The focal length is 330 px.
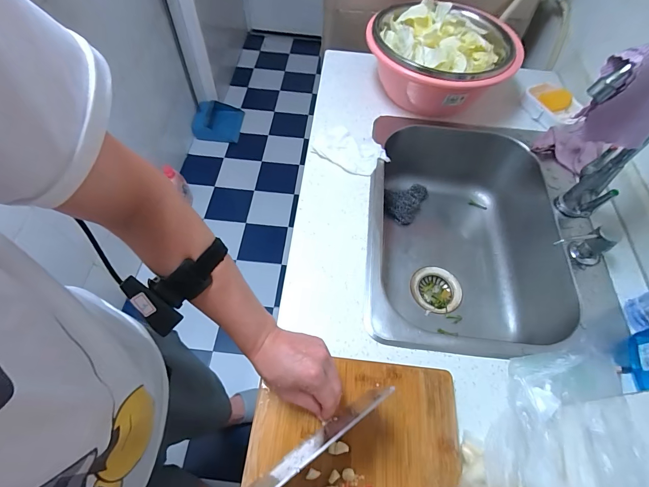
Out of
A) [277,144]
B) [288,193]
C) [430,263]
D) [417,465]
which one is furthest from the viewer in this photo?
[277,144]

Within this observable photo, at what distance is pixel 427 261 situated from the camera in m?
0.763

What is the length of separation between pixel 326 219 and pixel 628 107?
431mm

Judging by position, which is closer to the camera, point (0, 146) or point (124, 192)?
point (0, 146)

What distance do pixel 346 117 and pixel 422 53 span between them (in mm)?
199

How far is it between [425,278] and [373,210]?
23.1cm

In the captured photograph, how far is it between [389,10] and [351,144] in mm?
341

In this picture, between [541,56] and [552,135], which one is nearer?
[552,135]

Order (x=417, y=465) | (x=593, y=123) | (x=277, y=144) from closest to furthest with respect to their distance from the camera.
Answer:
(x=417, y=465)
(x=593, y=123)
(x=277, y=144)

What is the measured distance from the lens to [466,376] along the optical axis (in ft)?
1.550

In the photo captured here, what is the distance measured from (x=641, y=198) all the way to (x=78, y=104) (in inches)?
32.92

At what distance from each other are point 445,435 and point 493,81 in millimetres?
646

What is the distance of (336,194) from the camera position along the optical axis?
64.6cm

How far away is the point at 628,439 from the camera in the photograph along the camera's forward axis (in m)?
0.292

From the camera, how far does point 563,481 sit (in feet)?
1.065

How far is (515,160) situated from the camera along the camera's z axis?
2.540ft

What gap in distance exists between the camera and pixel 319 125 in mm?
746

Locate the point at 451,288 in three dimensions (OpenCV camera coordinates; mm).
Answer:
(277, 98, 731)

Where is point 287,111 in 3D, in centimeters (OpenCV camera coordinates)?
(-23.4, -81.5, 211.2)

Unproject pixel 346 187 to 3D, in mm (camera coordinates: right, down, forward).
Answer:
(42, -107, 653)

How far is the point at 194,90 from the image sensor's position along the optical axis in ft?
6.135

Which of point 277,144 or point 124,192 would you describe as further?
point 277,144

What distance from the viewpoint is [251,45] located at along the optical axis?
2526 mm
